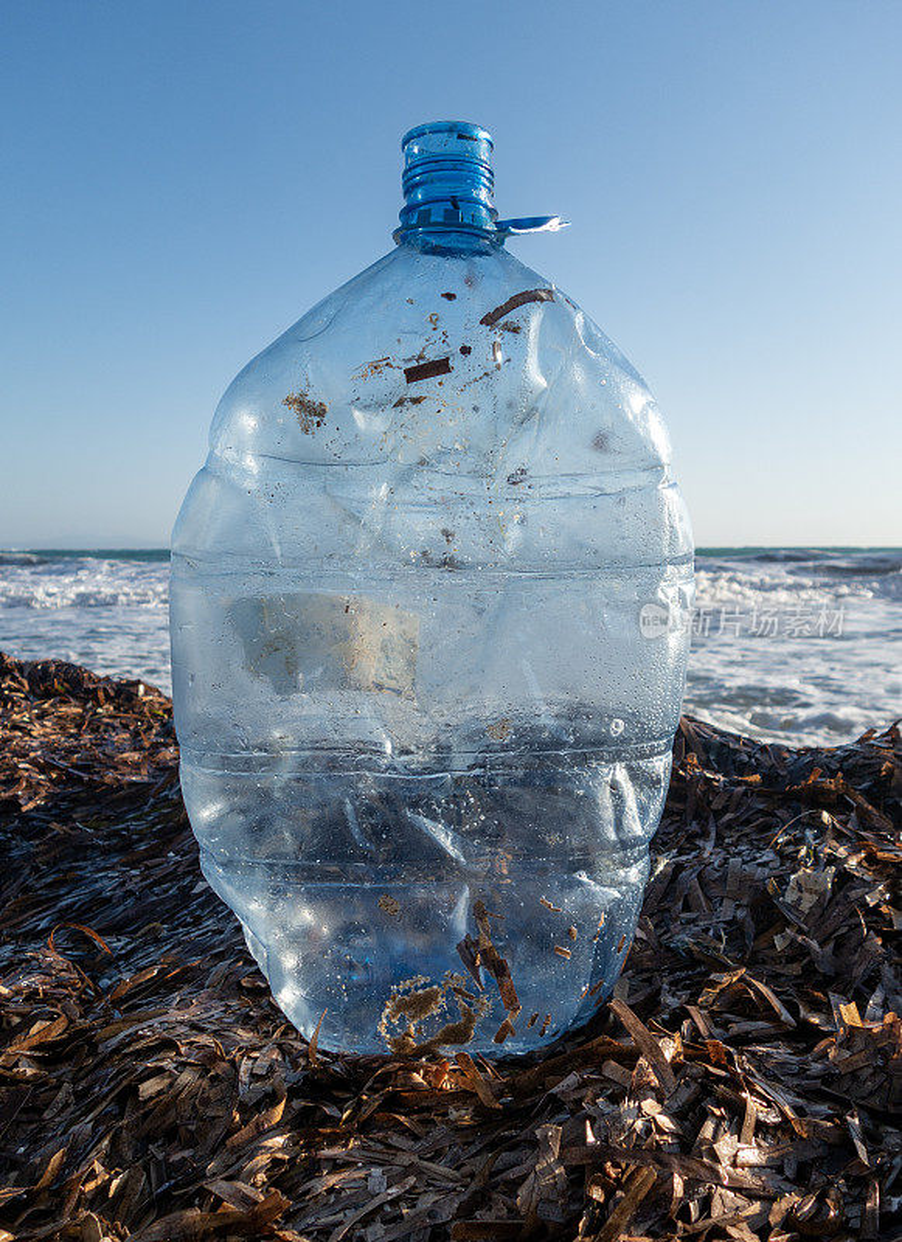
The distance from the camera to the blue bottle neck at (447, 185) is 18 inches.
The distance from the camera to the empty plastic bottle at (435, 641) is 17 inches.
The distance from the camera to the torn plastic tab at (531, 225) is 19 inches.
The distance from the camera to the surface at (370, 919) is 17 inches.
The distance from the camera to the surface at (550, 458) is 18 inches.
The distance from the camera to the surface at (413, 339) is 17 inches.
